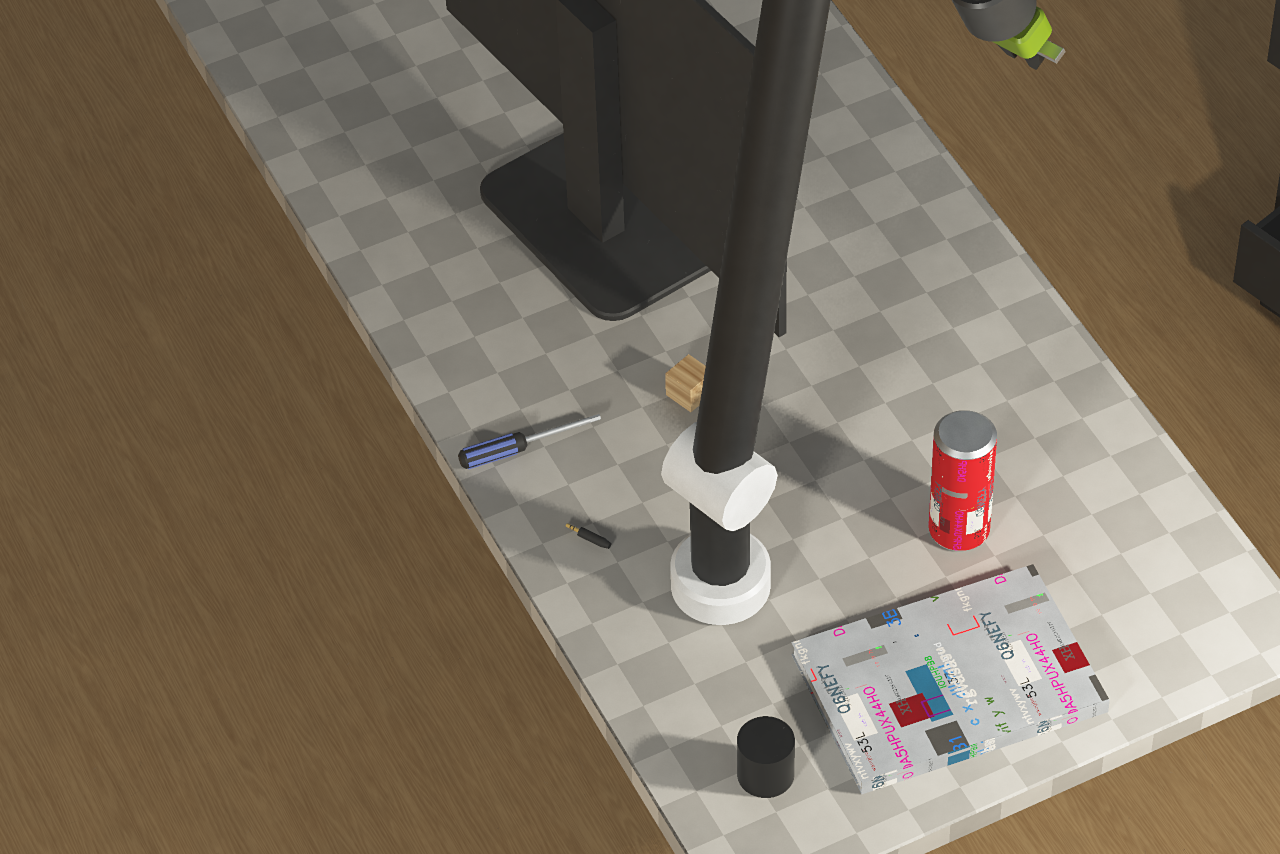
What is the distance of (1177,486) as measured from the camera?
3.316 meters

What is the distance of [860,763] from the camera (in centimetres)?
311.8

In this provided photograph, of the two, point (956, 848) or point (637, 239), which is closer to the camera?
point (637, 239)

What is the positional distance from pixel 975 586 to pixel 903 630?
77 millimetres

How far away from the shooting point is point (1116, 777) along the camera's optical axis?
413.9cm

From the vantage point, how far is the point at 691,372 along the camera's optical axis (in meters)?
3.372

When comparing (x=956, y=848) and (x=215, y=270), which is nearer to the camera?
(x=956, y=848)

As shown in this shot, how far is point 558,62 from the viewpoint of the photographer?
11.328 feet

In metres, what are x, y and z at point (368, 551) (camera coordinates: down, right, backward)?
(0.143, -0.311, -4.361)

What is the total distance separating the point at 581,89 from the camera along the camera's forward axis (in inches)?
132.72

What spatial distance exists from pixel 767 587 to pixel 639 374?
27.9 centimetres

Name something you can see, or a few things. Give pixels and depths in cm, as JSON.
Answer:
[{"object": "plug", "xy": [590, 536], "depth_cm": 328.7}, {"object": "monitor", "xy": [621, 141], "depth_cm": 342.1}]

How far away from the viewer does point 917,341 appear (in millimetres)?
3429

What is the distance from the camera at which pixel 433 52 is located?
12.064 feet

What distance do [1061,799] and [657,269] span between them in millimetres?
953

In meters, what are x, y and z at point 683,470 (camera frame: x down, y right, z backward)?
(0.036, 0.036, -3.121)

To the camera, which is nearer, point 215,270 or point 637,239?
point 637,239

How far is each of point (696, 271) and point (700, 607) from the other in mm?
393
